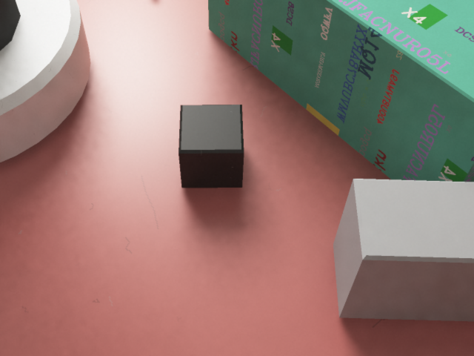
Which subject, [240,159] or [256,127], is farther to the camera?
[256,127]

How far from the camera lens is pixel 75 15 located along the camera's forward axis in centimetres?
29.0

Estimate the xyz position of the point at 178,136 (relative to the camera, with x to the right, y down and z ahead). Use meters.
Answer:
(-0.029, -0.020, 0.290)

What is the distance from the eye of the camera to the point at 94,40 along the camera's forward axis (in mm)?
329

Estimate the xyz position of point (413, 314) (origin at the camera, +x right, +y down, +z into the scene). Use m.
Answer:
(0.068, 0.053, 0.231)

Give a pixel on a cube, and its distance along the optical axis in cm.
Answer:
(211, 146), 25.1 cm

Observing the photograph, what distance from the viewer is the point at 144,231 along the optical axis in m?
0.258

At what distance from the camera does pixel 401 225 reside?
203 millimetres

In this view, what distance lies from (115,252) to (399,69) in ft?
0.453

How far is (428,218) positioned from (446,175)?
47 mm

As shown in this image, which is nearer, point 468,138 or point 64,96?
point 468,138

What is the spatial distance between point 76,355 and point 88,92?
0.137 meters

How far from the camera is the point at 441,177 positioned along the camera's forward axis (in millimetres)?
249

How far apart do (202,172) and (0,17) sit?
11.3 centimetres

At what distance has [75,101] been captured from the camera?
11.55 inches

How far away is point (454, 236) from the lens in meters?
0.202

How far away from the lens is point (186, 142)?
25.2 centimetres

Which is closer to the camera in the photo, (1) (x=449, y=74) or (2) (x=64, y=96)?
(1) (x=449, y=74)
